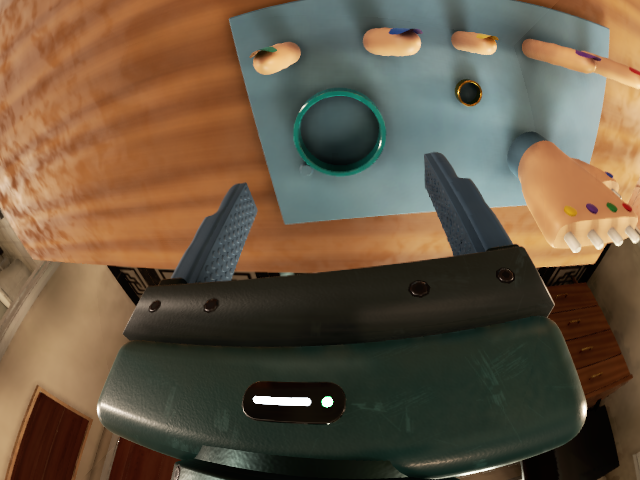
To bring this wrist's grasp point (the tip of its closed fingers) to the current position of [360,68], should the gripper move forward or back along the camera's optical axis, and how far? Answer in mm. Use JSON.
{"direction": "forward", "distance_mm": 37}

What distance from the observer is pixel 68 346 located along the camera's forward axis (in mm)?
1135

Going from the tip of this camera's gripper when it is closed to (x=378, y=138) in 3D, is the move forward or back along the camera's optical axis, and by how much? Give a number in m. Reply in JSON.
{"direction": "forward", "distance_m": 0.070}

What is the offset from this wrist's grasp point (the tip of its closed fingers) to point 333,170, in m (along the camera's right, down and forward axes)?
(0.003, -0.027, 0.083)

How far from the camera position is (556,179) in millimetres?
151

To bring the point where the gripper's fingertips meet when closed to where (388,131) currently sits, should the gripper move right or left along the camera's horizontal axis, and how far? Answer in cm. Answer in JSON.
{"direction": "right", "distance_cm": 4.8}

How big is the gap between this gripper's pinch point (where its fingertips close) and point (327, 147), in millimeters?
95

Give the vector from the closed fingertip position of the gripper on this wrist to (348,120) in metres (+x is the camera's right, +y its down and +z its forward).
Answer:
(0.015, -0.065, 0.065)

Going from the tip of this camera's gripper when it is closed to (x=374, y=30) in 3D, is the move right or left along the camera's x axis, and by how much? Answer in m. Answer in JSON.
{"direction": "right", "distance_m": 0.027}

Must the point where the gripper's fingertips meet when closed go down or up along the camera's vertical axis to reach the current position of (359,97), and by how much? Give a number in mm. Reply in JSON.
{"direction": "up", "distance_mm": 73}

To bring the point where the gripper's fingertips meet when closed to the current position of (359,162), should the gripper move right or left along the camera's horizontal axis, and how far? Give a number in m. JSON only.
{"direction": "right", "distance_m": 0.025}

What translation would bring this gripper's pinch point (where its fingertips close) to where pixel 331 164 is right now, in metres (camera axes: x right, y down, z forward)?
(0.002, -0.034, 0.091)

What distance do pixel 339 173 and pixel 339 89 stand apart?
0.069 meters

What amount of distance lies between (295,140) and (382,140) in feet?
0.222

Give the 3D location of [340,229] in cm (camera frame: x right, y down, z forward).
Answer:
(2.2, -1.1, 30.1)

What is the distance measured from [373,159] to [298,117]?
0.223 ft

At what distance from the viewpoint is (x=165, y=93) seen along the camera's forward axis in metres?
0.210

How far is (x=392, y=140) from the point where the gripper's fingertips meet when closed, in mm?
104

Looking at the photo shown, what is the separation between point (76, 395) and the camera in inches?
43.40

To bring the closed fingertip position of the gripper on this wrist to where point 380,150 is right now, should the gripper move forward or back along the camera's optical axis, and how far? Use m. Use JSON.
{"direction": "forward", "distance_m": 0.066}
